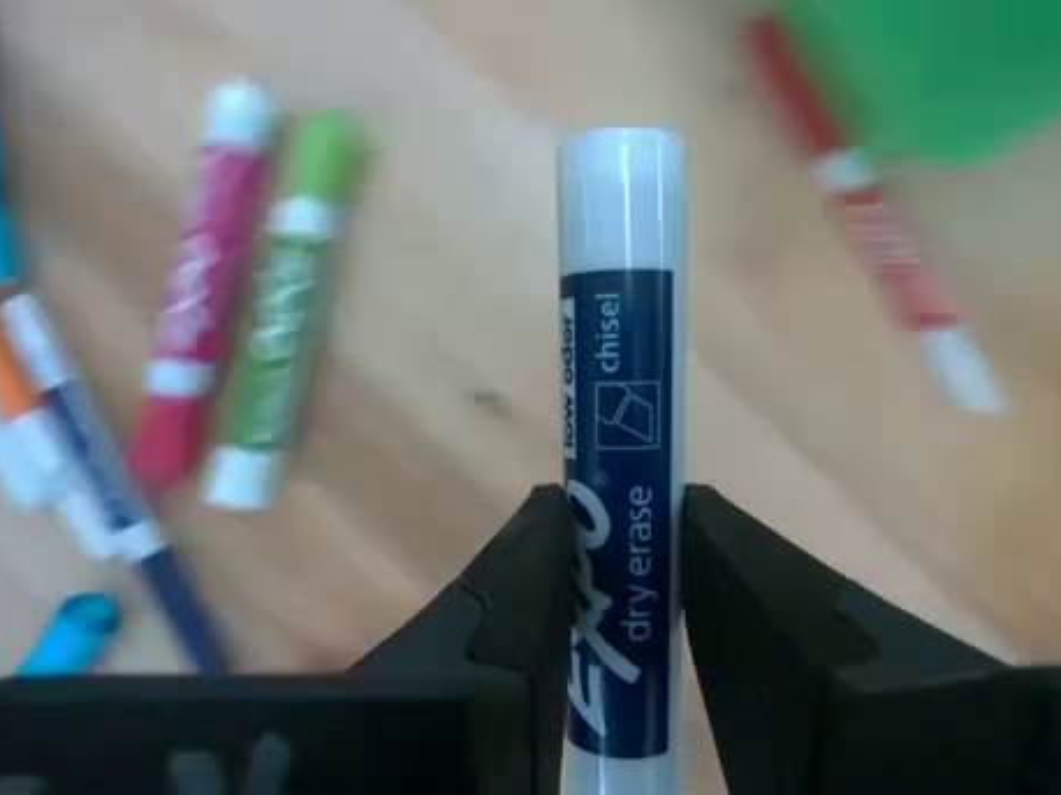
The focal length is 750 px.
- Let's figure out how wide the green marker at (x=267, y=378) is. Tell me briefly.
- About 2.0 cm.
- length the green marker at (x=267, y=378) please
Answer in a sentence.
- I make the green marker at (x=267, y=378) about 12.1 cm.
- I'm trying to tell which is farther from the camera, the dark blue label at (x=612, y=300) or the green marker at (x=267, y=378). Answer in a sentence.
- The green marker is more distant.
- What depth would a depth sensor at the camera report for the pink marker at (x=207, y=281)? Tell me briefly.
- About 21.9 cm from the camera.
- What distance is the red marker at (x=881, y=239) from the camera at? Tell me briefly.
- Around 22.7 cm.
